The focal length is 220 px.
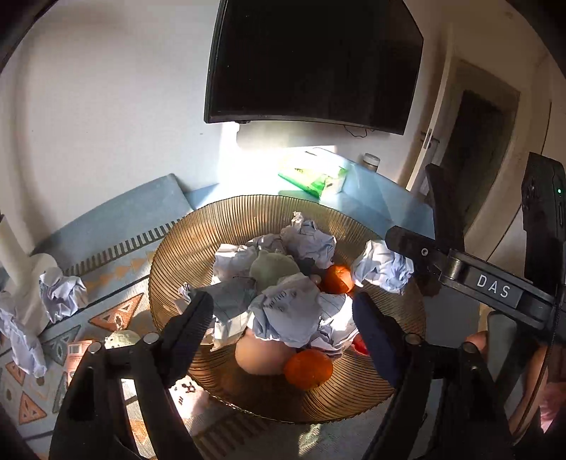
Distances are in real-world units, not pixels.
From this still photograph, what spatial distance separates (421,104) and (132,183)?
5.900 feet

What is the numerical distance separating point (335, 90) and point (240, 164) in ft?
0.879

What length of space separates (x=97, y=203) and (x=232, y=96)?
11.00 inches

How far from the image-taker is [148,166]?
31.1 centimetres

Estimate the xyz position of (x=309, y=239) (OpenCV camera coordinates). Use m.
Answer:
(0.035, 0.004, 0.260)

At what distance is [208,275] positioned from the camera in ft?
0.755

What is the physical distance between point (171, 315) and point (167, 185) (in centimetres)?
27.4

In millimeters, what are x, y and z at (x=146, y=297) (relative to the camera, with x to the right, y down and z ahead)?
(-158, 72, 215)

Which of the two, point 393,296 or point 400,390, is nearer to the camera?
point 400,390

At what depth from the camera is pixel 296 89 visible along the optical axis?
0.307 meters

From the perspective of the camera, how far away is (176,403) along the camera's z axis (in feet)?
0.389

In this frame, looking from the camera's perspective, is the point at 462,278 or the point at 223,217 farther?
the point at 223,217

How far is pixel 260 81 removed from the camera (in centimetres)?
25.8

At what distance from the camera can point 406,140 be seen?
4.136 ft

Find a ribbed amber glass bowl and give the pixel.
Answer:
(184, 255)

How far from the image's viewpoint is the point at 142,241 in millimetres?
279

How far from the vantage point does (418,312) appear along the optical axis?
179 mm

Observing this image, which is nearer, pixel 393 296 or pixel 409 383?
pixel 409 383
